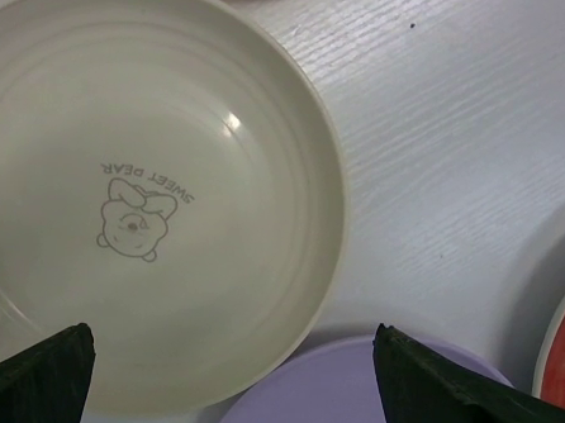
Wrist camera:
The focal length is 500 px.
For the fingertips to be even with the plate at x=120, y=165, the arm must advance 10.9 centimetres.
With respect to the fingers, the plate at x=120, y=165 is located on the left.
